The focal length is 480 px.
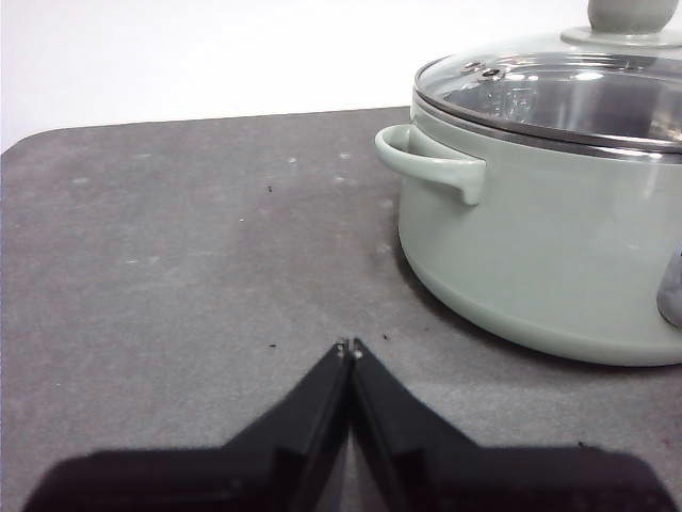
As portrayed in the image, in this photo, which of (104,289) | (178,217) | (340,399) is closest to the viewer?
(340,399)

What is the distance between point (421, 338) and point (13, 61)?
27.59 inches

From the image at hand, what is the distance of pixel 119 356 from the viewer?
30.6 centimetres

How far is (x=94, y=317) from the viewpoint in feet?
1.115

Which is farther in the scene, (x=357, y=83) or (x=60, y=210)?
(x=357, y=83)

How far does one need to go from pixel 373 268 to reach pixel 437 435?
304 millimetres

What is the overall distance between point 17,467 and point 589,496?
0.918 ft

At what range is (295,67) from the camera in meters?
0.746

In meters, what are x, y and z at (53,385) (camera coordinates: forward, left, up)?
(0.286, 0.174, -0.076)

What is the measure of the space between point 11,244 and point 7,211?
8.1 centimetres

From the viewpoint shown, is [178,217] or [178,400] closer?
[178,400]

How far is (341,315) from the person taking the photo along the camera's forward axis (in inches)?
13.24

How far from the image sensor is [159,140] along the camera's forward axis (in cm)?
67.0

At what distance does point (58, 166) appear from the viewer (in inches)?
23.30

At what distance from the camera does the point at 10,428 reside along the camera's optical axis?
261 mm

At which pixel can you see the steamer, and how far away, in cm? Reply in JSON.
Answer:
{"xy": [544, 257], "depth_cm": 24.4}

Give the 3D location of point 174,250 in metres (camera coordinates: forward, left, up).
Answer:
(0.417, 0.150, 0.006)

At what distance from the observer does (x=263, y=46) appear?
72.1cm
